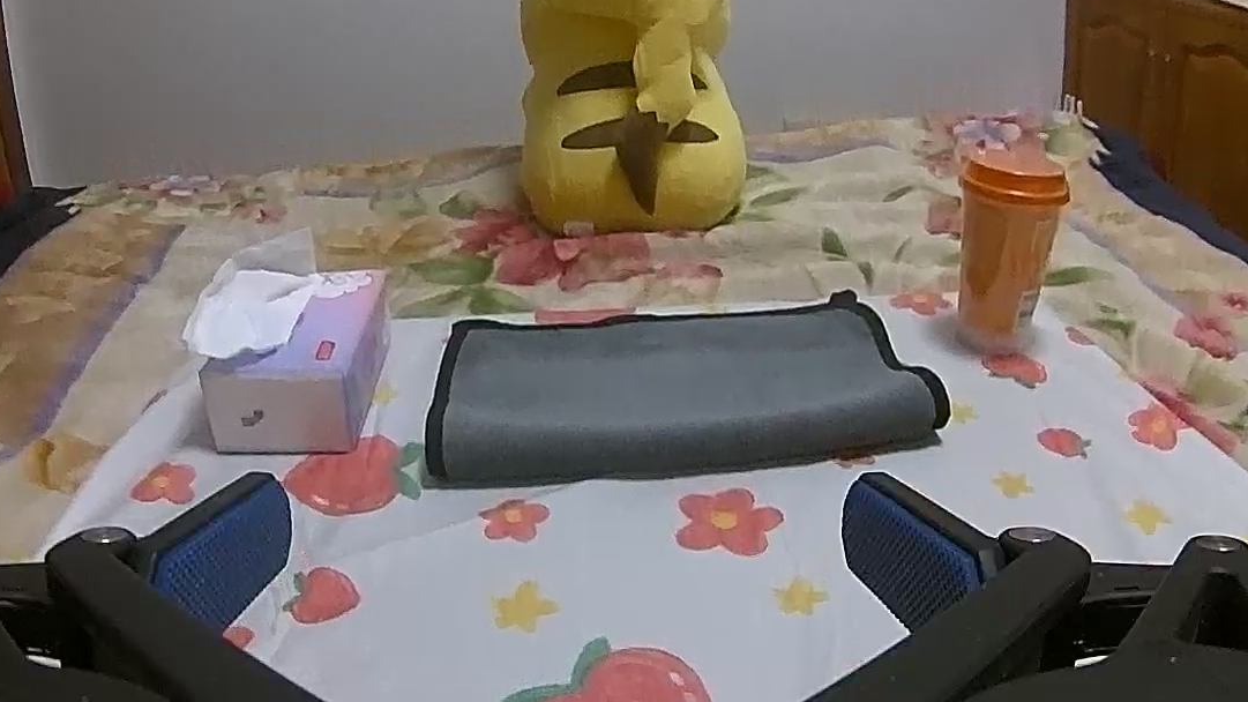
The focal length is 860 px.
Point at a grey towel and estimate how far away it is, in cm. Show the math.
Location: (625, 397)
Edges: (432, 408), (930, 372)
Span in the image = √((930 − 432)² + (408 − 372)²) = 499 px
True span ≈ 29.5 cm
Distance from the camera = focal length × true span ÷ span in the image = 860 × 29.5 ÷ 499 = 50.8 cm
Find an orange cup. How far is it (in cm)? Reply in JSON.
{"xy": [1016, 188], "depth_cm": 52.0}
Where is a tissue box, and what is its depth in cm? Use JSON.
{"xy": [305, 397], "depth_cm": 46.9}
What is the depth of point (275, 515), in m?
0.133
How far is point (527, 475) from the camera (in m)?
0.453
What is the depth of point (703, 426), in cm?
46.4
